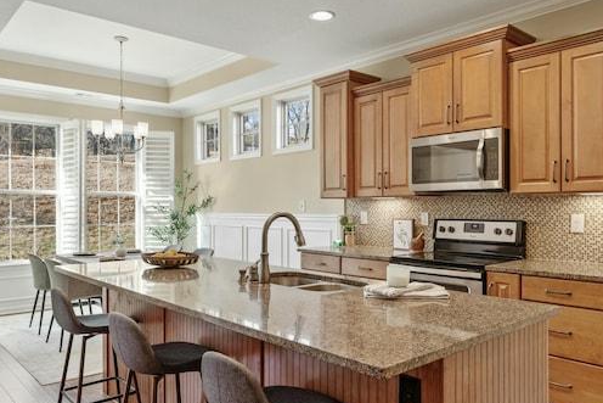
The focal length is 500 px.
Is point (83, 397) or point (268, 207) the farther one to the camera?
point (268, 207)

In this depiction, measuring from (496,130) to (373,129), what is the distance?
121 cm

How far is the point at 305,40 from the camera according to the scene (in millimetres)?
4308

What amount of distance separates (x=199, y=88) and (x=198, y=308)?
16.0 feet

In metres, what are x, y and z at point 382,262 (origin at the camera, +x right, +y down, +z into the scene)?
(0.62, 0.47, 3.85)

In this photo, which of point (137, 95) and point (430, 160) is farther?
point (137, 95)

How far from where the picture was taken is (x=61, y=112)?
257 inches

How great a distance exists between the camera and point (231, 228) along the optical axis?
6.60m

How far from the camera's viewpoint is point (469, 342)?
1.42 meters

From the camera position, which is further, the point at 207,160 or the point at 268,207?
the point at 207,160

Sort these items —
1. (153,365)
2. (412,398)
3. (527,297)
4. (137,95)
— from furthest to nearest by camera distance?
(137,95) > (527,297) > (153,365) > (412,398)

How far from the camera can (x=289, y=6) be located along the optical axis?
11.8ft

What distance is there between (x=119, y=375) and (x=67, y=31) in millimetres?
3474

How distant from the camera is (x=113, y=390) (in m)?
3.36

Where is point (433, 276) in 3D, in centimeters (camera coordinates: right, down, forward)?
(92, 52, 345)

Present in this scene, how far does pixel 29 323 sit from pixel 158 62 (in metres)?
3.31

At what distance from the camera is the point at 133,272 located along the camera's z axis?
3.04 m

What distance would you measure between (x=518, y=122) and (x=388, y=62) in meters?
1.59

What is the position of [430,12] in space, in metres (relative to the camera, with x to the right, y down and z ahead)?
(0.96, -1.39, 3.71)

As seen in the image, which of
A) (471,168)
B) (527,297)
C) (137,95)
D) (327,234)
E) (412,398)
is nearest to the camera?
(412,398)

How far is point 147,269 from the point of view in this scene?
317cm

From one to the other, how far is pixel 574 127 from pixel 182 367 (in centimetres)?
266

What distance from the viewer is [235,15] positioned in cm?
375
